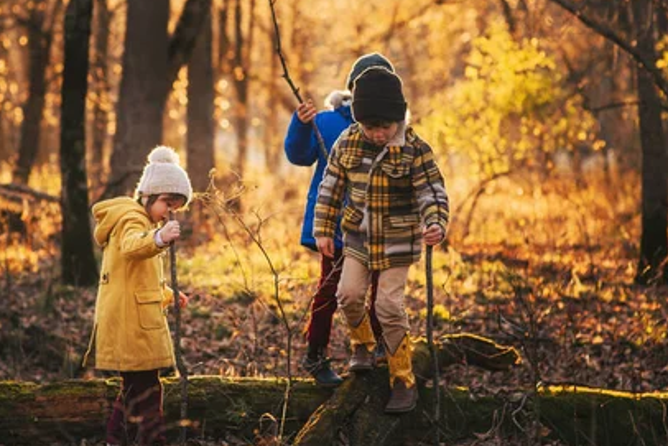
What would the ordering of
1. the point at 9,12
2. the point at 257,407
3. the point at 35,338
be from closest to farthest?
the point at 257,407
the point at 35,338
the point at 9,12

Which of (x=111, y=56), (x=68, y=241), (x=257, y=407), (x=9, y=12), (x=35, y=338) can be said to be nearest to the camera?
(x=257, y=407)

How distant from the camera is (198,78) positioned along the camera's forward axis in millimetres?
16278

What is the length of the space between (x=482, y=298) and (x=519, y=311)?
1.89 m

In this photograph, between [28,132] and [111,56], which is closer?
[28,132]

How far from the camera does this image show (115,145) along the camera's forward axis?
1161 cm

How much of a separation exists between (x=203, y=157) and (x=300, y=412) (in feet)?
37.1

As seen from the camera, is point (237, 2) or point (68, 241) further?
point (237, 2)

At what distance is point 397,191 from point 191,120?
37.4 ft

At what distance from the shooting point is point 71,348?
752cm

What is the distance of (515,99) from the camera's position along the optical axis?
13481mm

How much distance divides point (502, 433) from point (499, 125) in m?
8.41

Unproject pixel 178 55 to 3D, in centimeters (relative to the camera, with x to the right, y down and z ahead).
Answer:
(-178, -192, 1111)

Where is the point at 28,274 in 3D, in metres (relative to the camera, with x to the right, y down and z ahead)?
(-3.38, 0.56, 10.64)

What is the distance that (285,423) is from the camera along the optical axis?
18.3 ft

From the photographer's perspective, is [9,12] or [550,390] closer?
[550,390]

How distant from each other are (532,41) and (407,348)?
877 cm

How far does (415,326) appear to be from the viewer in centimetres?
836

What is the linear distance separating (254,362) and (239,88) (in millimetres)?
20512

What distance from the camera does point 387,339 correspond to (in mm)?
5372

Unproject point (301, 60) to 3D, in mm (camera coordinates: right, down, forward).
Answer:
(-953, -4822, 28911)

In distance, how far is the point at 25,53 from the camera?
24.4 m

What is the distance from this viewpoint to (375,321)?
5941mm
